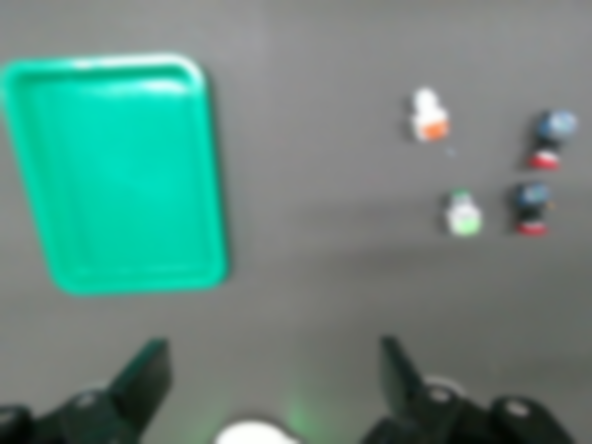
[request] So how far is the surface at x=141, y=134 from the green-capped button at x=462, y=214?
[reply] 0.483 m or so.
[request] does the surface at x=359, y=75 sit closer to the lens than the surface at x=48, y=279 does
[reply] yes
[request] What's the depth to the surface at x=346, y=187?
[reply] Roughly 0.541 m.
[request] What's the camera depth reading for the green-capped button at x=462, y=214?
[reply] The depth is 0.531 m.
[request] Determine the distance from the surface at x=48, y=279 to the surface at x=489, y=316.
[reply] Best guess: 0.738 m.
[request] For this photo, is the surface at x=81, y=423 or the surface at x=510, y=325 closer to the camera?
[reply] The surface at x=81, y=423 is in front.
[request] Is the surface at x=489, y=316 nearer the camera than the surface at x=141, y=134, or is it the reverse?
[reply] The surface at x=141, y=134 sits closer.
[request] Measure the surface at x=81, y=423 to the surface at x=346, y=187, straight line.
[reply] ~0.478 m
